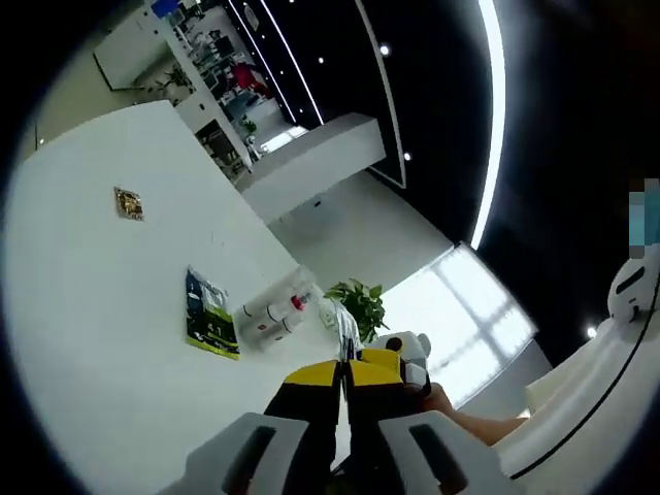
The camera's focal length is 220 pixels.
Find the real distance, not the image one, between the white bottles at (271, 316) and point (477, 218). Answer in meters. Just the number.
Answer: 2.36
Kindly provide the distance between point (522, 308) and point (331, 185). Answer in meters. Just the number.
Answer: 3.19
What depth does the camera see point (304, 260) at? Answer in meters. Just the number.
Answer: 3.20
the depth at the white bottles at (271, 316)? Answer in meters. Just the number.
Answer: 0.37
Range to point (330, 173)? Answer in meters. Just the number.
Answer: 2.83
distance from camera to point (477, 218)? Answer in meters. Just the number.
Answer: 1.99
